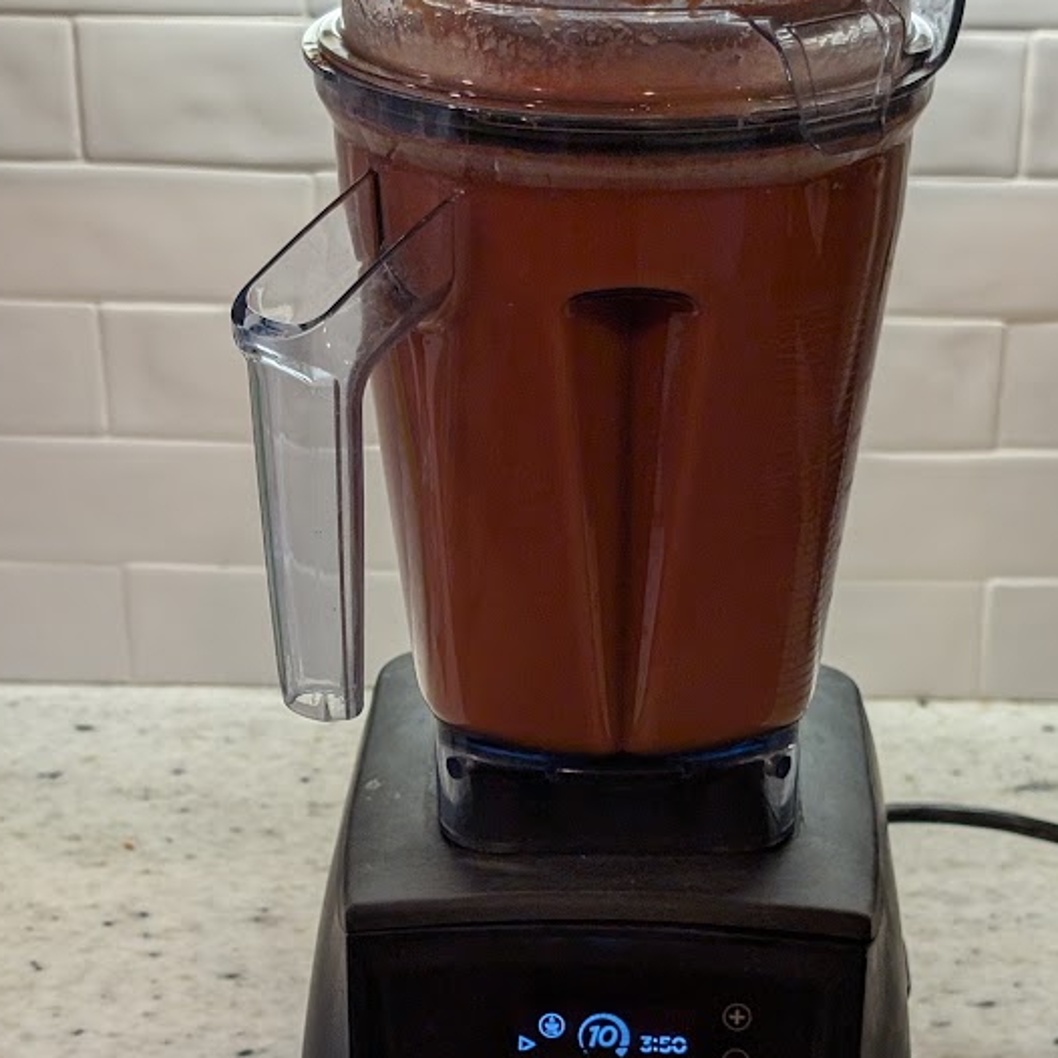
> Check whether the width of the orange-red liquid is under 420 mm. True or false?
true
> How wide is the blender handle at (320, 421) from the gripper's point of view, in millimeters?
31
> Tell me the distance from the camera to the orange-red liquid. Report lengths in millimeters.
904
> Give an estimate of the overall length of the blender handle at (320, 421). Report lengths in millimeters.
151
